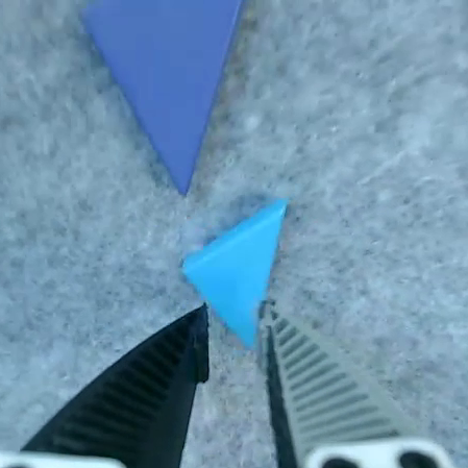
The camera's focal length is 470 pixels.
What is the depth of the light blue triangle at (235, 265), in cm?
13.6
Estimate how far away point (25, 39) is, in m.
0.11
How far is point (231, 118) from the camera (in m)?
0.12
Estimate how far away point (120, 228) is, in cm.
13.4
